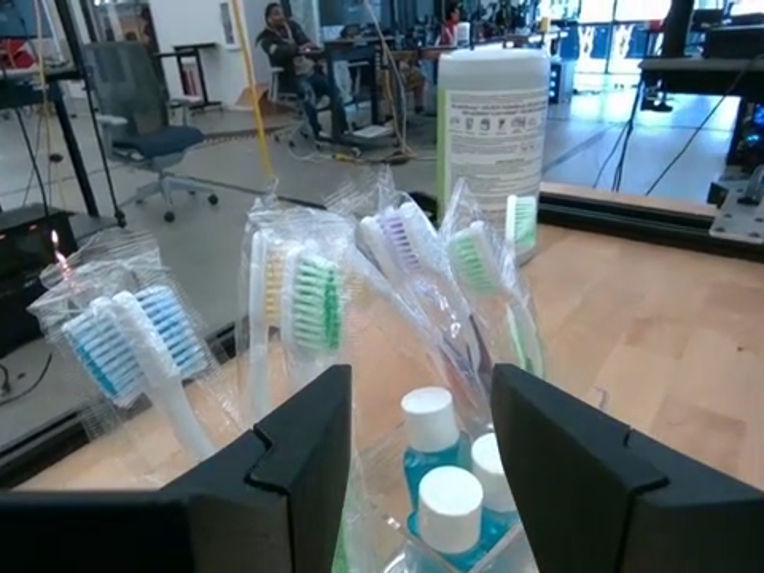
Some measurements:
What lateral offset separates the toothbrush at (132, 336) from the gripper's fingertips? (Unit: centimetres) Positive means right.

-7.3

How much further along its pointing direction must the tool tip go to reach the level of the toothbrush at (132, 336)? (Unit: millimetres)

27

